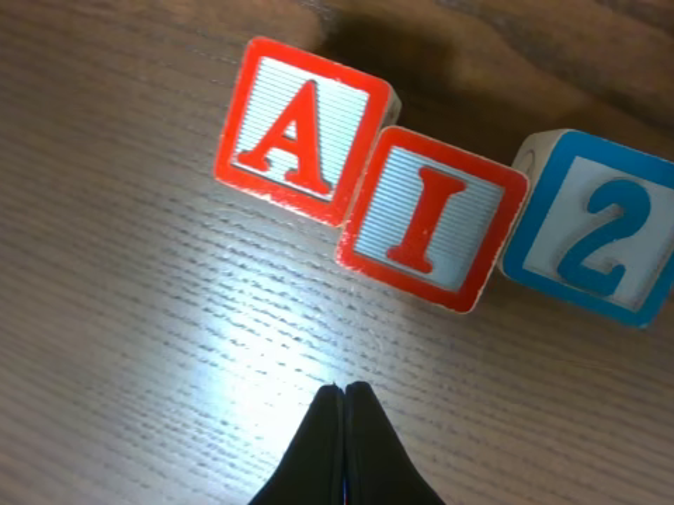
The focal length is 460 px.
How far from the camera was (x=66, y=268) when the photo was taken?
14.2 cm

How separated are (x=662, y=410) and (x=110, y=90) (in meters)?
0.17

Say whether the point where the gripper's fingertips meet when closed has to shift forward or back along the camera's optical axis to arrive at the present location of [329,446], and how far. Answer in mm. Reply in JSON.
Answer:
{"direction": "back", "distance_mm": 26}

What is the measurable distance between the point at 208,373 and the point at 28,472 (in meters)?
0.09

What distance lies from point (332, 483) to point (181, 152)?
9.7 centimetres

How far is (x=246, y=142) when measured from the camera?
0.09 m

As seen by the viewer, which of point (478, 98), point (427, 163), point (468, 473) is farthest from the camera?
point (468, 473)

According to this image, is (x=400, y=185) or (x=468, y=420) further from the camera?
(x=468, y=420)

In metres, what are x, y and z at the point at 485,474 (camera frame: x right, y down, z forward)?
(0.043, 0.064, 0.130)

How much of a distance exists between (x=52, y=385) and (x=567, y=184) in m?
0.17

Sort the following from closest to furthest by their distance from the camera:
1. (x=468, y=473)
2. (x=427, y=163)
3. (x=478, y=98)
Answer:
(x=427, y=163) → (x=478, y=98) → (x=468, y=473)

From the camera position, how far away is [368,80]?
8.5cm

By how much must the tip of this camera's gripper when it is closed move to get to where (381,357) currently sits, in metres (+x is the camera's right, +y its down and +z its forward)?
(0.012, -0.005, 0.034)

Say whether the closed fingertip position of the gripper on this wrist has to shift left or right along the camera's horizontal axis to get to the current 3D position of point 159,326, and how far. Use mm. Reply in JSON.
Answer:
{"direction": "left", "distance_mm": 55}

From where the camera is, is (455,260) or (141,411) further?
(141,411)

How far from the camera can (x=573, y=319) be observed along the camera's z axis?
0.12 meters

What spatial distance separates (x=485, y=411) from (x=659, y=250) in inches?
2.59

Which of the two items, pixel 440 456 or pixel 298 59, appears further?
pixel 440 456

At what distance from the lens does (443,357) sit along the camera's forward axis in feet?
0.41

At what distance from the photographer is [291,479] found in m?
0.06

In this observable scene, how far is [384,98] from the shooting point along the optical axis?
8.5 cm

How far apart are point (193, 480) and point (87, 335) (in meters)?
0.06

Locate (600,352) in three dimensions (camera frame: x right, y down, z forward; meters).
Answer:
(0.068, 0.026, 0.117)

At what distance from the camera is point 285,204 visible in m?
0.09

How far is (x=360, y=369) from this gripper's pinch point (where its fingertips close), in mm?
36

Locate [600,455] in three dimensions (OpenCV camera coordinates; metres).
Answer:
(0.071, 0.055, 0.122)

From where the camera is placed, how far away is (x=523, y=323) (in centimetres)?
11.9
